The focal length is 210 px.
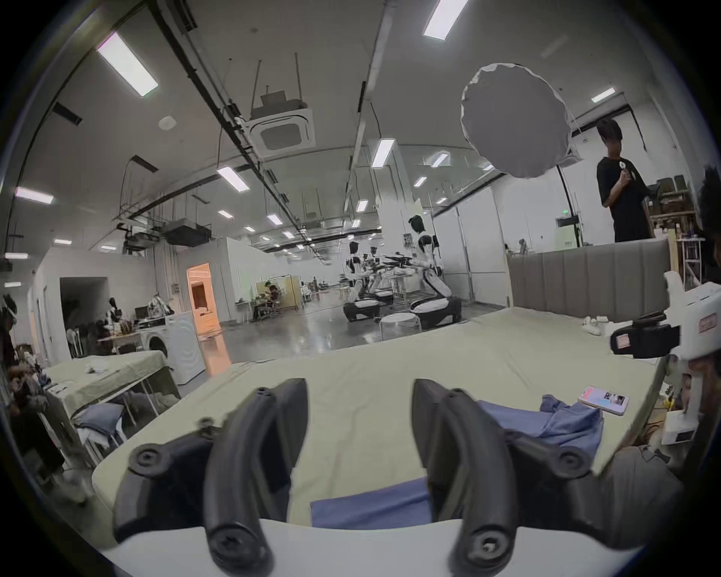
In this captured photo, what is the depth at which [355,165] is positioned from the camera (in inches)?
231.80

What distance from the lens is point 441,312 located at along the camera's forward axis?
266.5cm

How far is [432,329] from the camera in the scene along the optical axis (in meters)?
2.748

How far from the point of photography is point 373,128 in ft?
17.443

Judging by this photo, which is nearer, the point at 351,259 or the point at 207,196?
the point at 351,259

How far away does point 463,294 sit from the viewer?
3.823 meters

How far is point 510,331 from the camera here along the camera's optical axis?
877mm

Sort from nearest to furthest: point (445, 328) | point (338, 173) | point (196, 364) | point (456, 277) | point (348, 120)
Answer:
point (445, 328), point (196, 364), point (456, 277), point (348, 120), point (338, 173)

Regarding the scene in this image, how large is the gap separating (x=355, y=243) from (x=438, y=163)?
6.225m

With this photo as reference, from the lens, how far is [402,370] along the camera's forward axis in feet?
2.572

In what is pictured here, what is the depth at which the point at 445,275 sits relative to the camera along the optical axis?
14.633 feet

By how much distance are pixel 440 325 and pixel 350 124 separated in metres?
5.900

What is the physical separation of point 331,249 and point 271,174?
3.826 m

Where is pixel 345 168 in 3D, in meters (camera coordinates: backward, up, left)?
(-7.242, 4.602, 0.571)

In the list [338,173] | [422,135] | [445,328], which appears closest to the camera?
[445,328]

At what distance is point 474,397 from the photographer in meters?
0.499

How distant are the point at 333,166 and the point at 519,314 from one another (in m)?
7.942

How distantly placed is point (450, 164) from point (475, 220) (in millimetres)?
6512

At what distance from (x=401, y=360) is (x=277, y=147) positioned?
3.747 metres

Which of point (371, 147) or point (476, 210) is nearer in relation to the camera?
point (476, 210)

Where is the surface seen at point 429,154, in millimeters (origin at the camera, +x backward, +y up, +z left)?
(-7059, 5327, -2721)

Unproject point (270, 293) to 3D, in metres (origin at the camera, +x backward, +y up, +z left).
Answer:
(-7.175, -0.155, 3.211)
